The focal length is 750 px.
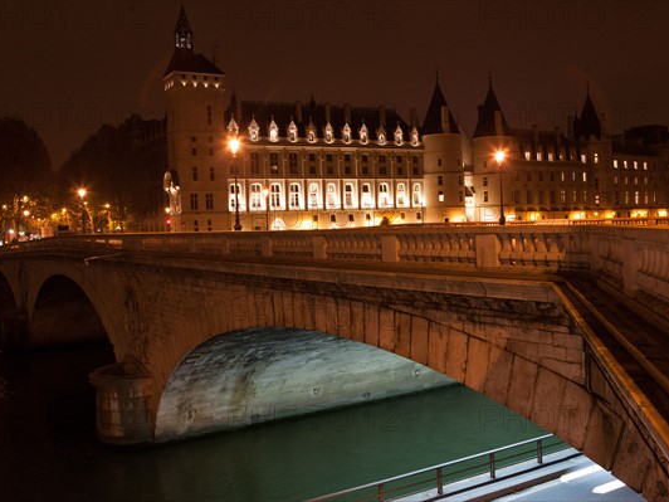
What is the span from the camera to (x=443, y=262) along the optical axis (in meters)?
12.5

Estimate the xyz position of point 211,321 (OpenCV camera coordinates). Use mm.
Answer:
(-3439, 1977, 21034)

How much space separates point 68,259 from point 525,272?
1337 inches

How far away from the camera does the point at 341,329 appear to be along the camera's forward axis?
46.9ft

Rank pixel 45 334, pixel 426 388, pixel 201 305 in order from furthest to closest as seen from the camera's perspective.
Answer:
pixel 45 334, pixel 426 388, pixel 201 305

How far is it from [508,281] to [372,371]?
2126 cm

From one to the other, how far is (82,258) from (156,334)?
1255cm

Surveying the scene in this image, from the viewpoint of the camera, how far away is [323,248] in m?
16.8

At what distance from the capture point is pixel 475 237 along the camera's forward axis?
11.5 metres

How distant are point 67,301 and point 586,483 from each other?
41.6 m

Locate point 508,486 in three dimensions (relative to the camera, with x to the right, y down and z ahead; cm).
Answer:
(391, 528, 1668)

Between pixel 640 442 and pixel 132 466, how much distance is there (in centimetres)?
2176

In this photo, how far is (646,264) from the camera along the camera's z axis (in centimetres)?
778

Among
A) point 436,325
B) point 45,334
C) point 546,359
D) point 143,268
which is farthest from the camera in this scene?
point 45,334

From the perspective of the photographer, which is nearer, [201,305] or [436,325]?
[436,325]

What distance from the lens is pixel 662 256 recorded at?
7.24m

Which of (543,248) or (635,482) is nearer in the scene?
(635,482)

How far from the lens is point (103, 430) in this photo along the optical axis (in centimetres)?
2675

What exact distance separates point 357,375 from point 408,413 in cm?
281

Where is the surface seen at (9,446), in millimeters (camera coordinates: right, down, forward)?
(-11955, 7172, 27738)

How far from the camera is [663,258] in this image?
720cm

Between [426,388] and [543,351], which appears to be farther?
[426,388]

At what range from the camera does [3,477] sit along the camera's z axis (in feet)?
80.3
